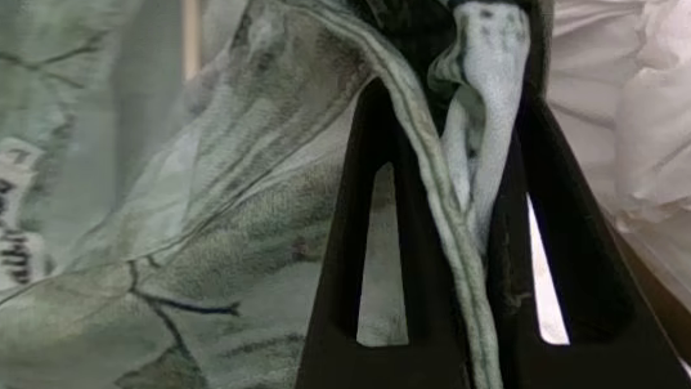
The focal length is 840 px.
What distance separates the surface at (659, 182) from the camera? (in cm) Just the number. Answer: 99.4
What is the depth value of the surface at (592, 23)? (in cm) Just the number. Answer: 104.3
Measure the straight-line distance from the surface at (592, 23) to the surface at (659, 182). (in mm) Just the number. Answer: 217
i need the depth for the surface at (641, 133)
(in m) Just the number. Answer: 0.998
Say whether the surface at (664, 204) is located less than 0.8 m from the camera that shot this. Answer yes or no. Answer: no
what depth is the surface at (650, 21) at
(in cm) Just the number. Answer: 99.7
